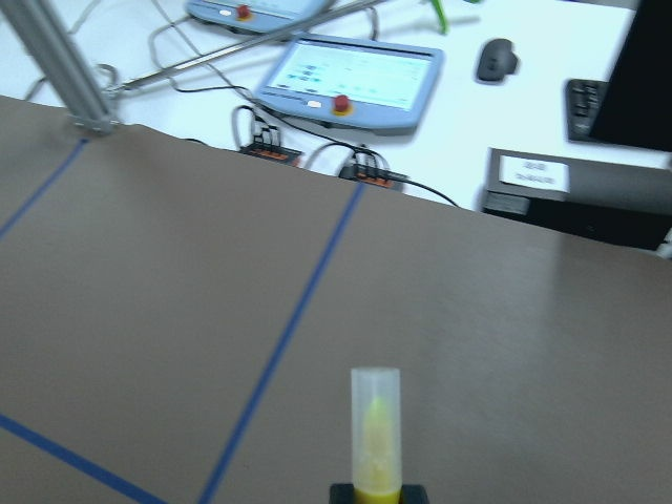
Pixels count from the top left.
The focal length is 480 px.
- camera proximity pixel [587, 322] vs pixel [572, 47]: Pixel [587, 322]
